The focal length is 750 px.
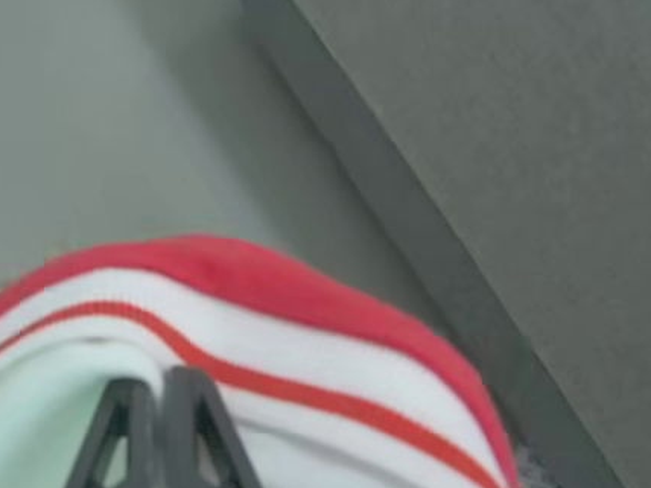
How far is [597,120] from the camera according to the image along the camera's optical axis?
39.2 centimetres

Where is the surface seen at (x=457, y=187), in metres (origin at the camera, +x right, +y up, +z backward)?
(0.072, 0.031, -0.459)

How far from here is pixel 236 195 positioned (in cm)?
55.1

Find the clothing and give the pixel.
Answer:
[370, 467]

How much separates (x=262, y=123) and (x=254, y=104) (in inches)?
0.75

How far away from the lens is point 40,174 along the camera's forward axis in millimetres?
478

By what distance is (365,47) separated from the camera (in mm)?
473

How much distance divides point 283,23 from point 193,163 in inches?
4.41

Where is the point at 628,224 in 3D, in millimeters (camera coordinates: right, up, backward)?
(140, 7, -394)

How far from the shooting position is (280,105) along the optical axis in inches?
24.14

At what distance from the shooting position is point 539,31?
39.7 cm

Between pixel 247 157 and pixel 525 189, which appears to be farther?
pixel 247 157

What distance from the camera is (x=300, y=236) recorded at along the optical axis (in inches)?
22.06

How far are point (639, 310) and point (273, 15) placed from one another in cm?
29.9

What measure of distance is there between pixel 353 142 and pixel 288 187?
0.248 feet

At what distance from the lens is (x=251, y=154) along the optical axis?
57.6cm
